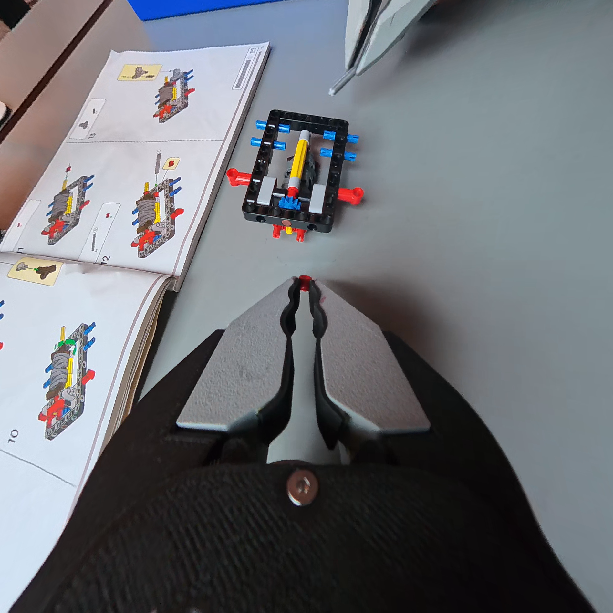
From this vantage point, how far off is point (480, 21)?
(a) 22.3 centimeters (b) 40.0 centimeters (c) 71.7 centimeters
a

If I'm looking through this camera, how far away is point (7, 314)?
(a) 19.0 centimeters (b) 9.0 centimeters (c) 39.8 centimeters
a

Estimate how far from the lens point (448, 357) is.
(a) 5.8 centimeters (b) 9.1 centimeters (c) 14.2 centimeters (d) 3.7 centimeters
c

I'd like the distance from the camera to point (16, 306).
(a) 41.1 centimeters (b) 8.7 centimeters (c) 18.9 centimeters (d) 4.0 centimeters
c

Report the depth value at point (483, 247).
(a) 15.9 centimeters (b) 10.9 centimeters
a

